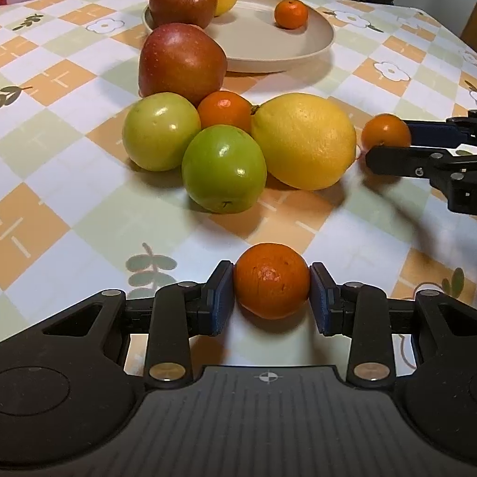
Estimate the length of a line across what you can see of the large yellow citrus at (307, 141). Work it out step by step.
True size ≈ 5.8 cm
Edge pixels: (286, 94), (328, 187)
Size in the image = √((328 - 286)² + (187 - 94)²) = 102 px
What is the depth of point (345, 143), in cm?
18.6
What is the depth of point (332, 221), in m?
0.21
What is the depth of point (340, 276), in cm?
18.5
